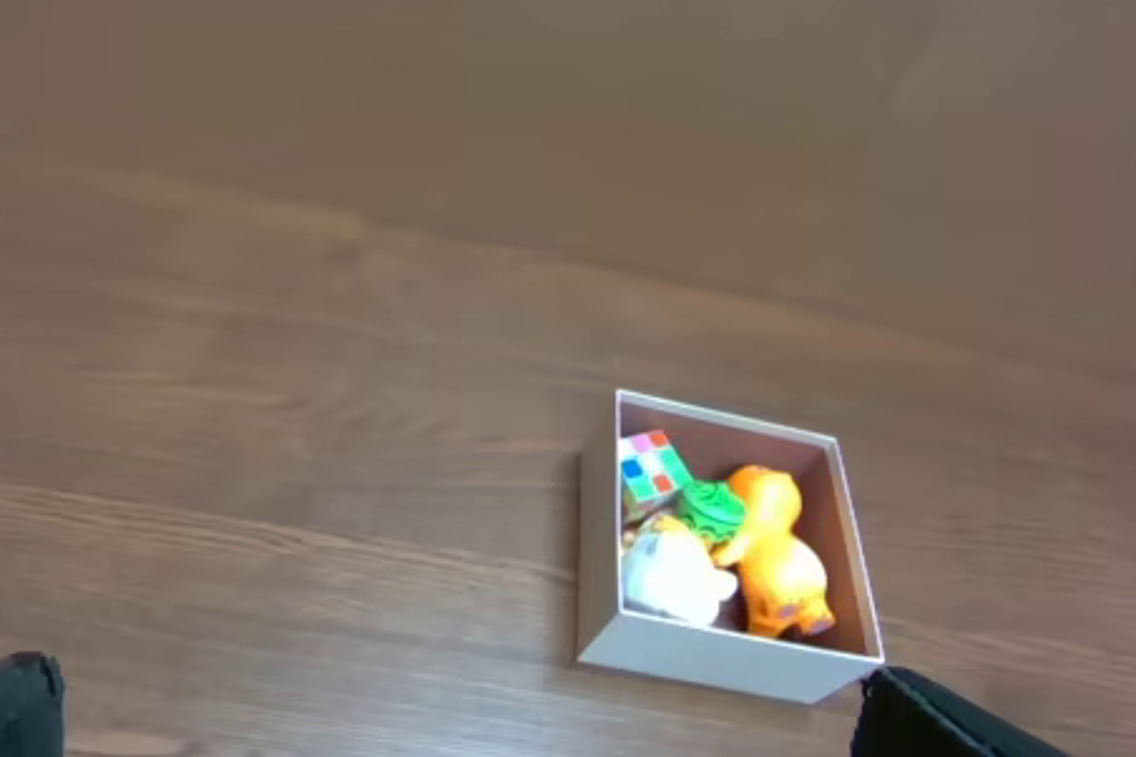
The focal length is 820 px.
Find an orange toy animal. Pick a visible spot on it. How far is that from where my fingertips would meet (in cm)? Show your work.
Where the fingertips would meet: at (457, 697), depth ~ 9.5 cm
Orange toy animal: at (782, 572), depth ~ 60.2 cm
Forward = object depth - fingertip depth = 60.2 - 9.5 = 50.7 cm
Right of the fingertips ~ 23.6 cm
Down from the fingertips ~ 8.7 cm
Distance = sqrt(forward**2 + right**2 + down**2) = sqrt(50.7**2 + 23.6**2 + 8.7**2) = 56.6 cm
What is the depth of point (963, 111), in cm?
72.0
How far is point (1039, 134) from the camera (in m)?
0.731
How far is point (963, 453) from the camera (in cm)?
82.1
